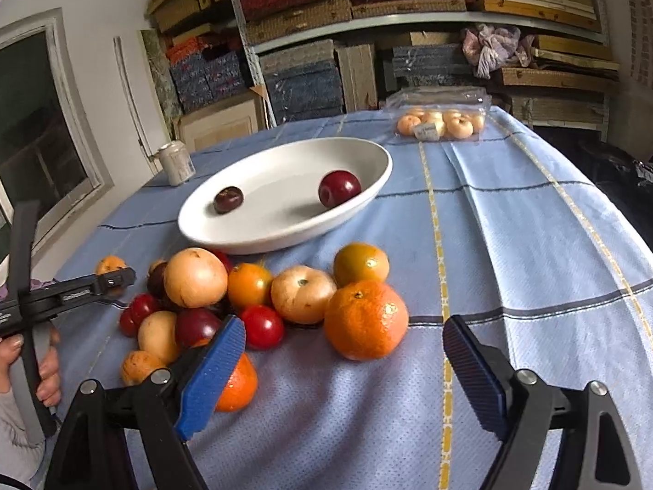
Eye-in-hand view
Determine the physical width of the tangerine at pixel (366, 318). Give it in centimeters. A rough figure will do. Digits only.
5
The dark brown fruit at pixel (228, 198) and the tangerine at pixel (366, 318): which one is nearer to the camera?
tangerine
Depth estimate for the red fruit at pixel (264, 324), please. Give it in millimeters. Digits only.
169
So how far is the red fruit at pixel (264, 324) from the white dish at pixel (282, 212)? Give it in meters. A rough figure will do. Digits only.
0.16
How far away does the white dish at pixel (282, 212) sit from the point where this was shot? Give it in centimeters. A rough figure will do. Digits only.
31
